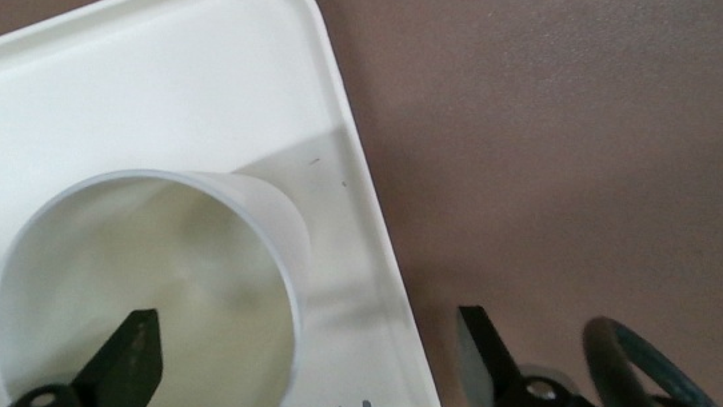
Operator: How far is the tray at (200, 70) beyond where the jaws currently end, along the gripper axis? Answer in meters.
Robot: 0.046 m.
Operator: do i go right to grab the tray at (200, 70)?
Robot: No.
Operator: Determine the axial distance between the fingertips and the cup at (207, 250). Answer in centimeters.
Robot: 3.6 cm.
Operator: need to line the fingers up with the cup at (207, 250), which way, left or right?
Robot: Left.
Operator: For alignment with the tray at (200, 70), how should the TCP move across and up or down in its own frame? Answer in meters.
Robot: Left: 0.044 m, then up: 0.078 m.
